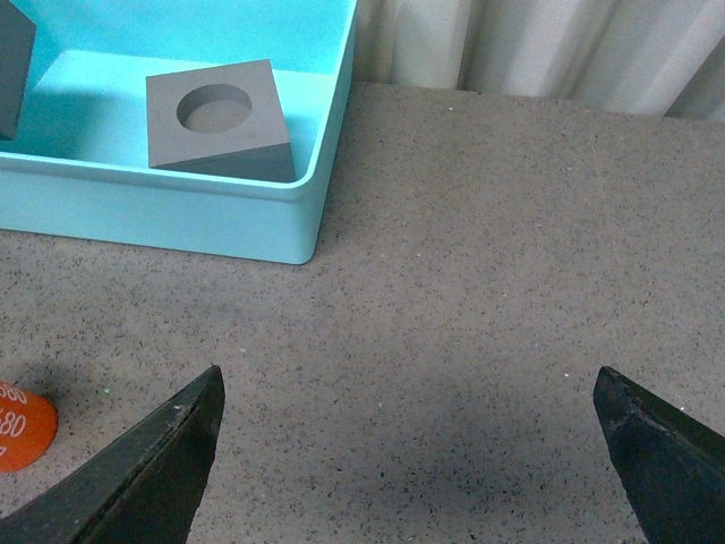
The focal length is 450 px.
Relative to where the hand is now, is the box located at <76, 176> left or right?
left

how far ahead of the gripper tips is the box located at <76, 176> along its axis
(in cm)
18.2 cm

